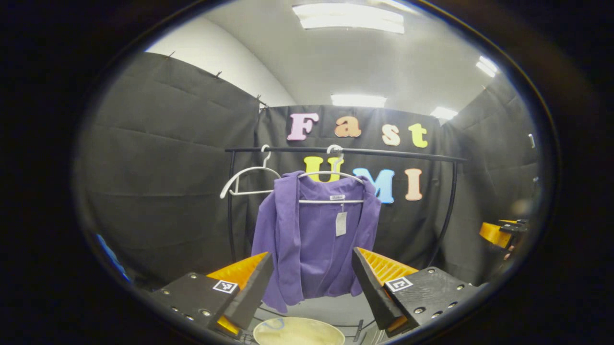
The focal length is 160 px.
Question: So which is further, the purple garment at (312,235) or the surface at (394,203)?
Answer: The surface at (394,203), by depth.

Question: Which is closer: the black rail at (346,151), the surface at (246,184)?
Answer: It's the black rail at (346,151).

Question: I want to know how far the surface at (332,129) is from the camera. No need to be exact.
Answer: 138 centimeters, roughly.

Question: Say the depth of the surface at (276,124). No need to be exact.
Answer: About 148 centimeters from the camera.

Question: Checking: how far is the surface at (394,203) from the purple garment at (312,235)? No need to be exact.
Answer: Roughly 98 centimeters.

Question: Calculate the distance from the black rail at (346,151) to the surface at (204,245). No need to be exact.
Answer: Estimated: 114 centimeters.

Question: Please determine whether the surface at (286,192) is closer to the camera than the surface at (192,167). Write 1 for yes and 0 for no.
Answer: 1

